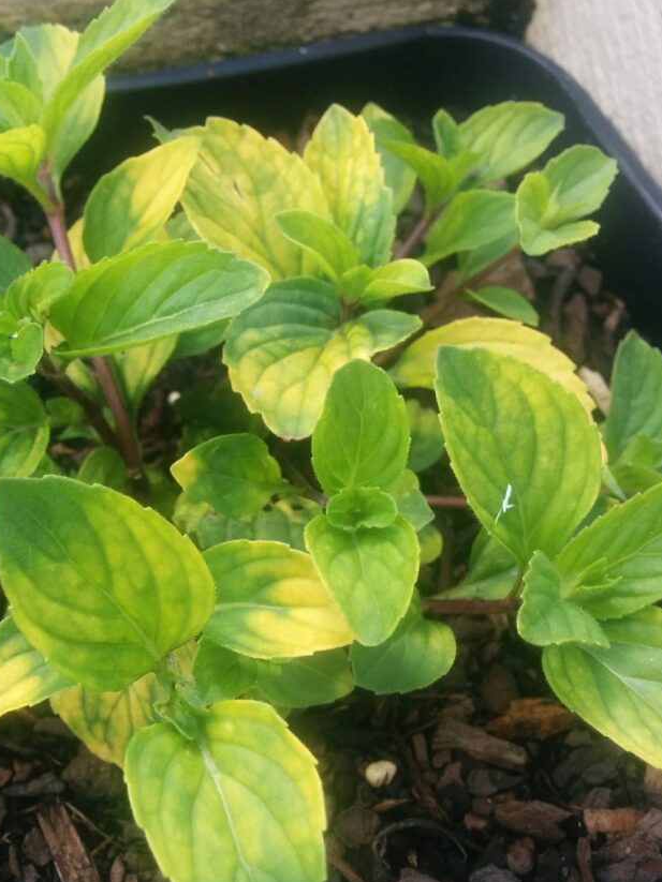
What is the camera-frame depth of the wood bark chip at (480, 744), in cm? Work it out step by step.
Edges: (435, 731), (527, 758)
Actual size across the view ≈ 2.3 cm
Size in the image = sqrt((527 - 435)^2 + (758 - 731)^2) = 96 px
Focal length ≈ 1050 px
Distance from the camera = focal length * actual size / size in the image = 1050 * 2.3 / 96 = 25.2 cm
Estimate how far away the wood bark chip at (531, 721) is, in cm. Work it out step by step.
Edges: (490, 722), (574, 724)
Actual size across the view ≈ 2.0 cm
Size in the image = sqrt((574 - 490)^2 + (724 - 722)^2) = 84 px
Distance from the camera = focal length * actual size / size in the image = 1050 * 2.0 / 84 = 25.0 cm
